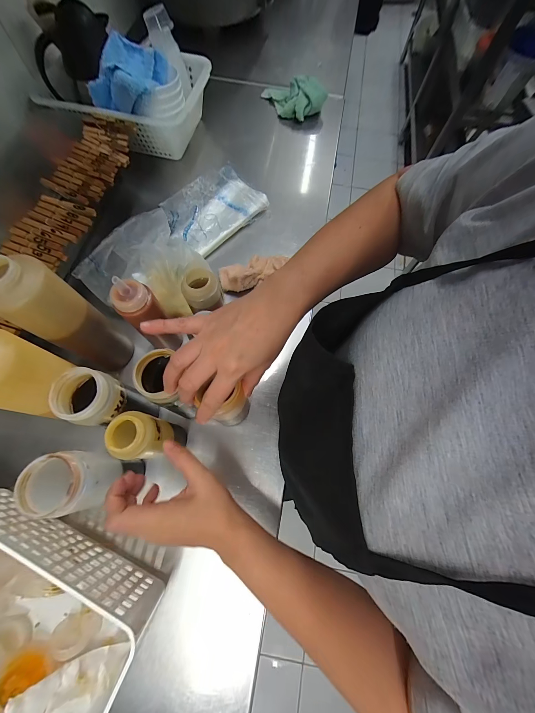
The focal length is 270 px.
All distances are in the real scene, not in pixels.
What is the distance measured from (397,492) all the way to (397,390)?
60 millimetres

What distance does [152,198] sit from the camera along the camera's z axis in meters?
0.643

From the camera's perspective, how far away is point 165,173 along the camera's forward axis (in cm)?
64.3

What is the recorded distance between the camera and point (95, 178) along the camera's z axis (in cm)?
45.2

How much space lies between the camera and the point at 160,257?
395mm

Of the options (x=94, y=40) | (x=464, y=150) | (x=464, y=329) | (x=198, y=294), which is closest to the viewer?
(x=464, y=329)

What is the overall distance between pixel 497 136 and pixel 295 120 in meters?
0.632

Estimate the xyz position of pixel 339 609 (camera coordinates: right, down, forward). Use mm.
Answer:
(63, 220, 232)

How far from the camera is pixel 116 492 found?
236mm

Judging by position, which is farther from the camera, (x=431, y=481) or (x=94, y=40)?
(x=94, y=40)

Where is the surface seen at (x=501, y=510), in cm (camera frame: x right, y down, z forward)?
(10.8, 7.1, 12.3)

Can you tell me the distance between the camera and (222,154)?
0.737 metres

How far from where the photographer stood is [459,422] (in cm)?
13.9

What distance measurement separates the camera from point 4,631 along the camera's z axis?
12.03 inches

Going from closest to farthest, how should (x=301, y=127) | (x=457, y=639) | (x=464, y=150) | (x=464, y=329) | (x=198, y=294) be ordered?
(x=457, y=639)
(x=464, y=329)
(x=464, y=150)
(x=198, y=294)
(x=301, y=127)

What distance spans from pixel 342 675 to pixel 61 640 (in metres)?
0.334

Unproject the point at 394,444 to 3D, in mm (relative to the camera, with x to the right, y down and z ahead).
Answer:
(77, 53, 162)

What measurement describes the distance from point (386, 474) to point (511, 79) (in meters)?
1.715

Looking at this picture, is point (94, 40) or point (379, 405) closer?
point (379, 405)

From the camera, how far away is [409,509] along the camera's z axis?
14.4 centimetres

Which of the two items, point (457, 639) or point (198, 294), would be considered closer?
point (457, 639)

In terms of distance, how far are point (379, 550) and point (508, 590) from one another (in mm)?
53

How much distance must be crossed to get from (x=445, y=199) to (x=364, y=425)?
0.199 metres
